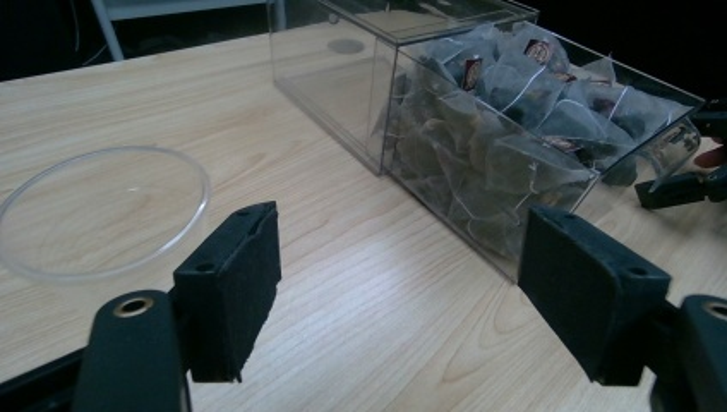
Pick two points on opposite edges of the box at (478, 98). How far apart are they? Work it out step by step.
Actual span ≈ 15.2 cm
Edge pixels: (408, 188), (535, 26)
Span in pixels = √((535 − 408)² + (188 − 26)²) = 206 px
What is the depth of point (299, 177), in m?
0.301
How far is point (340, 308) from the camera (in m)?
0.221
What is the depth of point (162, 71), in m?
0.404
